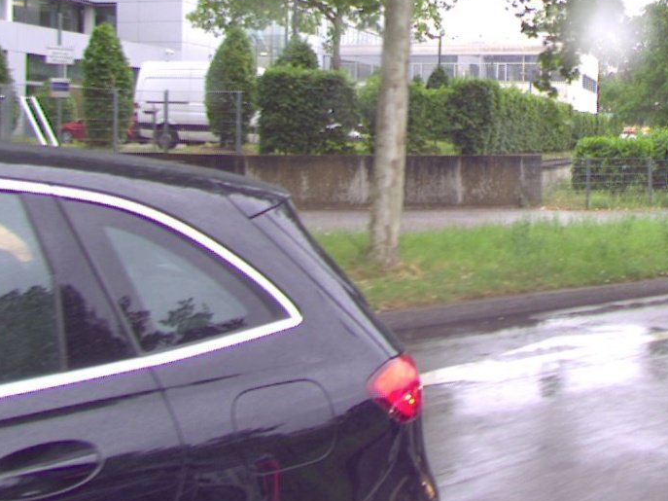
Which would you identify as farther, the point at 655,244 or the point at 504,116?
the point at 504,116

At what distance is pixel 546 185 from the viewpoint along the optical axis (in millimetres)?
24251

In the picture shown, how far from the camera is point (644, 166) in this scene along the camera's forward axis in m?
26.7

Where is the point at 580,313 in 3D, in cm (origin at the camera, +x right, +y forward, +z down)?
(236, 909, 59)

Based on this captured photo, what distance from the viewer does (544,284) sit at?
9944 millimetres

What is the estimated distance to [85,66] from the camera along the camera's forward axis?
2224cm

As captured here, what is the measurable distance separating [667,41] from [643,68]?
1635mm

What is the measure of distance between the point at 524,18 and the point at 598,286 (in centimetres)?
528

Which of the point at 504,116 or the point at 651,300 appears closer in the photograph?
the point at 651,300

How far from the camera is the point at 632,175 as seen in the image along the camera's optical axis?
26495 mm

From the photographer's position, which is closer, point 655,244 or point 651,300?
point 651,300

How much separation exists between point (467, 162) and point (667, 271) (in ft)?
40.6

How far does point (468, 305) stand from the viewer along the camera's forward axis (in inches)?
358

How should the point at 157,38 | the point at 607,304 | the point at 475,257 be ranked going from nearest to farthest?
the point at 607,304 → the point at 475,257 → the point at 157,38

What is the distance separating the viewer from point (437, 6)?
39860 mm

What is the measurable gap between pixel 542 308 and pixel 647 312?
1051 mm

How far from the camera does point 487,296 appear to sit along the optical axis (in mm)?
9393

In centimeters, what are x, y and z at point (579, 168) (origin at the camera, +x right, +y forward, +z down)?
(718, 2748, -225)

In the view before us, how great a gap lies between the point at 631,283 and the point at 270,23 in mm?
34145

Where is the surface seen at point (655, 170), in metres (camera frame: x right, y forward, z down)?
(9.56, 27.63, -2.23)

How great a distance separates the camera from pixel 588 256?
464 inches

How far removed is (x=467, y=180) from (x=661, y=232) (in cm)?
955

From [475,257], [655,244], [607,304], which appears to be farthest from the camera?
[655,244]
